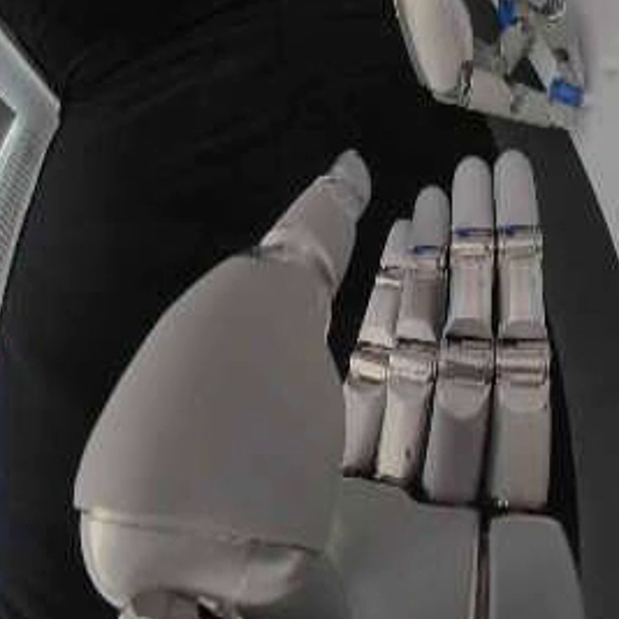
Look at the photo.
Please give distance of the surface at [121, 207] from the surface at [267, 184]. Give it in cm. Leave out the unit. -> 49.1
Can you tell if the surface at [267, 184] is more than 200 cm away from the camera? (Y/N) -> N
How far away from the viewer does the surface at [117, 309] sit? Give it in cm. Leave out the unit. -> 75.0
